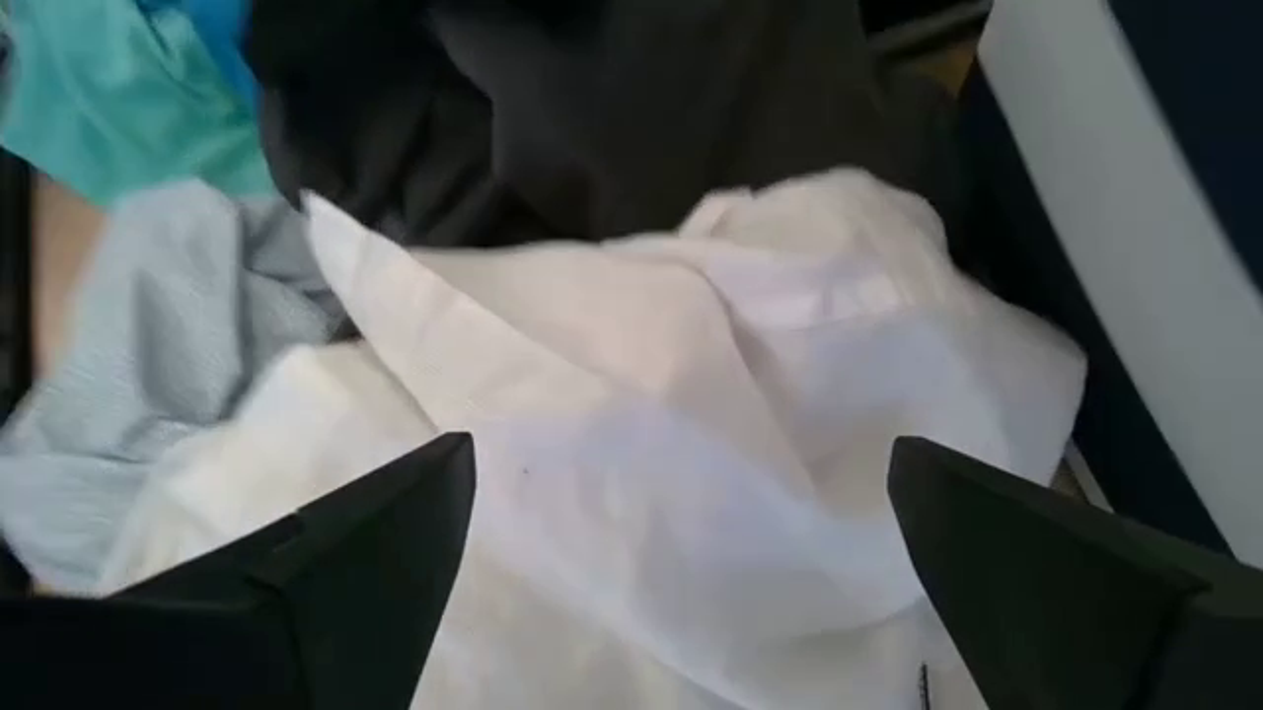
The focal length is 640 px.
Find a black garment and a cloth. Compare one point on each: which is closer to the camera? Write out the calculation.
Black garment: pixel (567, 137), depth ≈ 20.6 cm
Cloth: pixel (204, 294), depth ≈ 29.3 cm
Compare the depths: 20.6 < 29.3
Answer: black garment
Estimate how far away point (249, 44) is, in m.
0.246
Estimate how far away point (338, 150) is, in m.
0.278
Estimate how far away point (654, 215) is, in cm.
22.5
